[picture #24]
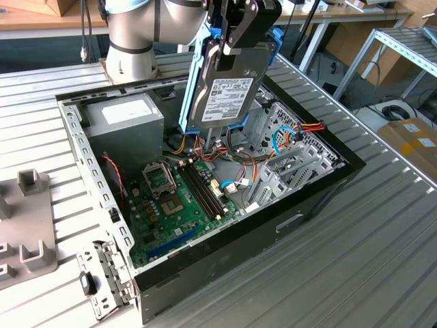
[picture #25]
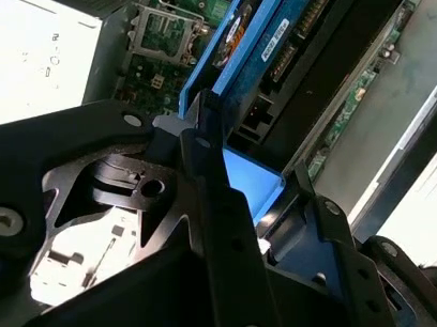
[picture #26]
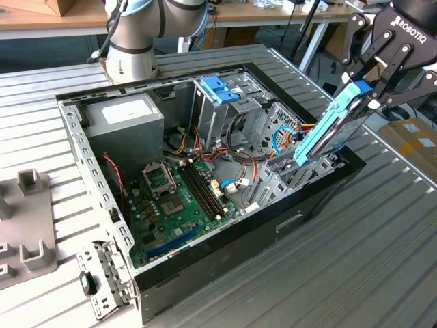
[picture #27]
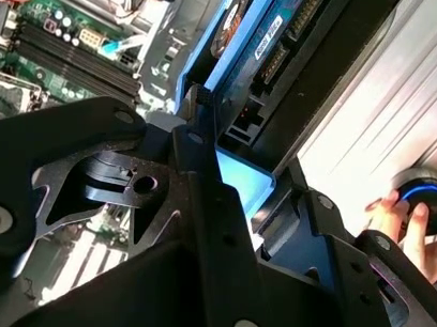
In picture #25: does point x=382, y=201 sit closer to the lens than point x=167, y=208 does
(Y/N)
N
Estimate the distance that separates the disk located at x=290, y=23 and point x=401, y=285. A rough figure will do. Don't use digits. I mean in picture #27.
seventy-five millimetres
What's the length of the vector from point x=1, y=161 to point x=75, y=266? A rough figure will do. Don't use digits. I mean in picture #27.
four hundred forty-one millimetres
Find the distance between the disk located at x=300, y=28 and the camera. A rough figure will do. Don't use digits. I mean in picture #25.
one hundred thirty-two millimetres
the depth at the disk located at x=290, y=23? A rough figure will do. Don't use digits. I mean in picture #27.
one hundred nineteen millimetres
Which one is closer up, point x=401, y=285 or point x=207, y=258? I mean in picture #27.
point x=207, y=258
